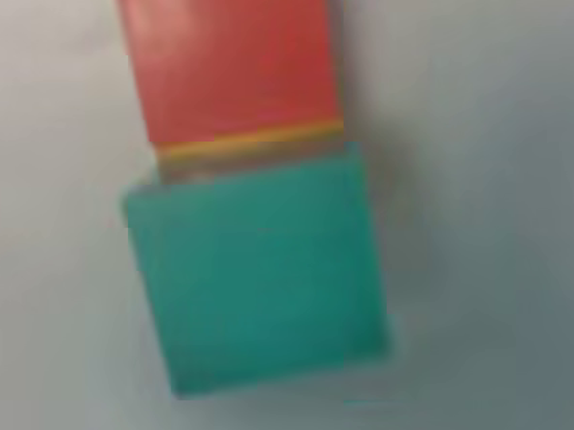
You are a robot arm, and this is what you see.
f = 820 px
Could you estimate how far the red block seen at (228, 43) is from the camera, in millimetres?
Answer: 166 millimetres
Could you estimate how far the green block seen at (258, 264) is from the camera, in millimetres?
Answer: 145 millimetres
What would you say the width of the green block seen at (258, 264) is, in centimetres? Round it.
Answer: 4 centimetres
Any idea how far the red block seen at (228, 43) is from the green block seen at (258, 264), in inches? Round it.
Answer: 2 inches
